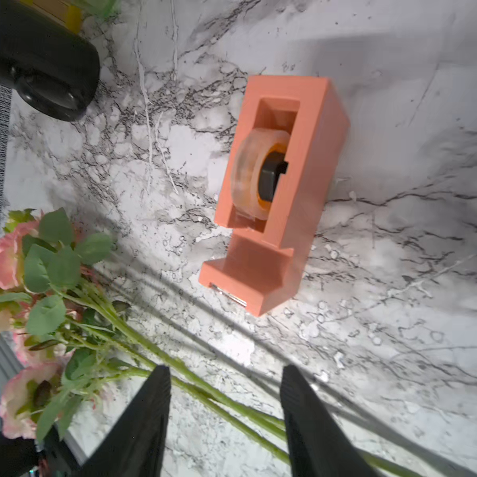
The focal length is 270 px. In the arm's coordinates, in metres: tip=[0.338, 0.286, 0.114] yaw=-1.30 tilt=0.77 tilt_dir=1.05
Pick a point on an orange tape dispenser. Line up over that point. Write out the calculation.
Orange tape dispenser: pixel (272, 156)
Going straight down, the gripper lands at: (314, 319)
Error right in the image ≈ -0.004 m
Error up in the image ≈ 0.089 m
Image right, in the arm's axes = (cos(yaw), sin(yaw)) = (cos(-1.30), sin(-1.30)) = (0.267, -0.964)
Image up, in the arm's axes = (-sin(yaw), cos(yaw)) = (0.964, 0.267)
Move = error right × image right + error up × image up = -0.004 × (0.267, -0.964) + 0.089 × (0.964, 0.267) = (0.085, 0.028) m
Target = tip + move = (0.338, 0.286) + (0.085, 0.028) = (0.423, 0.314) m
Distance to move = √(0.085² + 0.028²) = 0.089 m
Already lined up (within 0.02 m)? 0.089 ≥ 0.02, so no
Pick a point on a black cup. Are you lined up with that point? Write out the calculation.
Black cup: pixel (30, 55)
Going straight down, the gripper lands at: (314, 319)
Error right in the image ≈ -0.266 m
Error up in the image ≈ 0.228 m
Image right, in the arm's axes = (cos(yaw), sin(yaw)) = (cos(-1.30), sin(-1.30)) = (0.267, -0.964)
Image up, in the arm's axes = (-sin(yaw), cos(yaw)) = (0.964, 0.267)
Move = error right × image right + error up × image up = -0.266 × (0.267, -0.964) + 0.228 × (0.964, 0.267) = (0.149, 0.317) m
Target = tip + move = (0.338, 0.286) + (0.149, 0.317) = (0.487, 0.603) m
Distance to move = √(0.149² + 0.317²) = 0.350 m
Lined up (within 0.02 m)? 0.350 ≥ 0.02, so no
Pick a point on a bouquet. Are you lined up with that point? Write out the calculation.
Bouquet: pixel (51, 257)
Going straight down, the gripper lands at: (314, 319)
Error right in the image ≈ -0.230 m
Error up in the image ≈ 0.034 m
Image right, in the arm's axes = (cos(yaw), sin(yaw)) = (cos(-1.30), sin(-1.30)) = (0.267, -0.964)
Image up, in the arm's axes = (-sin(yaw), cos(yaw)) = (0.964, 0.267)
Move = error right × image right + error up × image up = -0.230 × (0.267, -0.964) + 0.034 × (0.964, 0.267) = (-0.029, 0.231) m
Target = tip + move = (0.338, 0.286) + (-0.029, 0.231) = (0.309, 0.517) m
Distance to move = √((-0.029)² + 0.231²) = 0.233 m
Lined up (within 0.02 m)? 0.233 ≥ 0.02, so no
